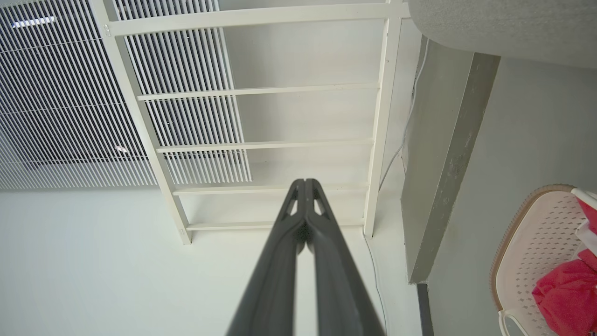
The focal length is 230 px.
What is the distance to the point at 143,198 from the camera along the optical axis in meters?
1.167

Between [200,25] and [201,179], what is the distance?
60.5 cm

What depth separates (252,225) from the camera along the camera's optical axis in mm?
1038

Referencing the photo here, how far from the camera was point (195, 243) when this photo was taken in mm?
1080

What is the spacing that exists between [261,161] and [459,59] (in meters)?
0.859

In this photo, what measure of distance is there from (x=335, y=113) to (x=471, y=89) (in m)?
0.527

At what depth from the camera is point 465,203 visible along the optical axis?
2.350 feet

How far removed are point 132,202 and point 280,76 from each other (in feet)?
3.239

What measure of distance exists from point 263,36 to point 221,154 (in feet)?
1.628

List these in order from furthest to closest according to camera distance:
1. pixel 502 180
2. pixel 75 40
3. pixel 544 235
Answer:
pixel 75 40 → pixel 502 180 → pixel 544 235

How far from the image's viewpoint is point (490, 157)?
1.990 feet

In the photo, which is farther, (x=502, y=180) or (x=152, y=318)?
(x=152, y=318)

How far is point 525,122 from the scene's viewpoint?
19.42 inches

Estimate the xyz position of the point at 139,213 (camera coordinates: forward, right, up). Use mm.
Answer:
(1142, -809, -236)

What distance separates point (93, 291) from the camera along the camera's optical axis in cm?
103.1

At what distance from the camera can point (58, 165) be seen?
3.658 feet

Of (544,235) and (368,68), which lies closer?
(544,235)

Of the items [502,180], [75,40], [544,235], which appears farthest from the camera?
[75,40]

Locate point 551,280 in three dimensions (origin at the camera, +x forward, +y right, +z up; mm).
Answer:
(370, 437, -195)

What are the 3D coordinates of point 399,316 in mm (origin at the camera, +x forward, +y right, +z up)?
(951, 427, -631)

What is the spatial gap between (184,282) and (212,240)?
21.5 cm

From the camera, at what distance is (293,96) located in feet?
3.275

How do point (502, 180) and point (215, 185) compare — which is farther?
point (215, 185)
